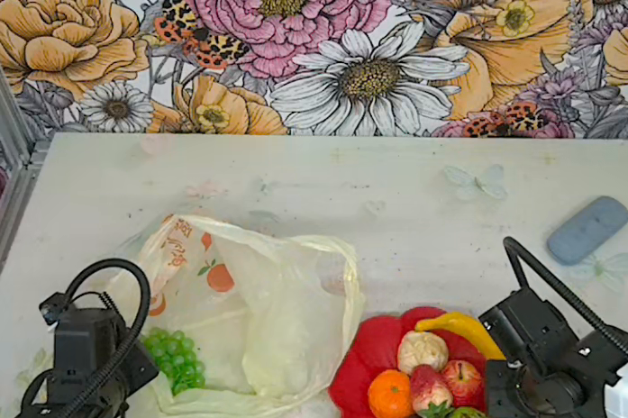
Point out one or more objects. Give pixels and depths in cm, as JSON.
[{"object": "grey-blue oval case", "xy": [592, 226], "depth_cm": 108.8}]
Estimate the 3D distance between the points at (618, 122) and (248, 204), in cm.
69.4
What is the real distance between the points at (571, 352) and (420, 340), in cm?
30.9
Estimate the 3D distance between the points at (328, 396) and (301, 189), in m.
0.418
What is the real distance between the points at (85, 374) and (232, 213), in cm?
50.7
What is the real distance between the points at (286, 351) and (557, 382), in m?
0.401
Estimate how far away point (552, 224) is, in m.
1.127
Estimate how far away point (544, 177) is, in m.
1.206
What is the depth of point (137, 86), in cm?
118.5
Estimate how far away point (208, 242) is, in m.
0.940
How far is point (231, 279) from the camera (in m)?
0.923
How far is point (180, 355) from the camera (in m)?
0.924
